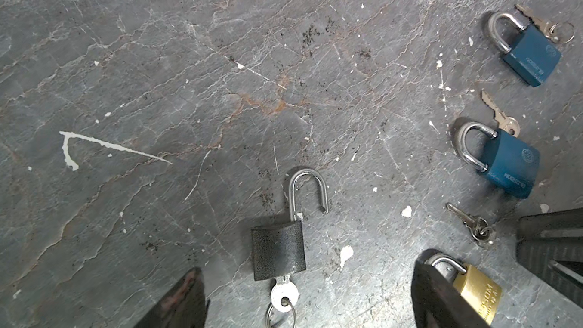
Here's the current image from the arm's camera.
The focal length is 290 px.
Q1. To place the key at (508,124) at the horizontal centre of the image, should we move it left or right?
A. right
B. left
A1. B. left

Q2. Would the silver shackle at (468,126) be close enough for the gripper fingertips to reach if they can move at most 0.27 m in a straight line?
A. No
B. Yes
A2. B. Yes

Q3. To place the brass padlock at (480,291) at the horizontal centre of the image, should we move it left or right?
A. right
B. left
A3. B. left

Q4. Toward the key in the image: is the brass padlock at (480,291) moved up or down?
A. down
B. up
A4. B. up

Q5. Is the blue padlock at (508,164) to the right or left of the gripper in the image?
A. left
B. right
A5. B. right

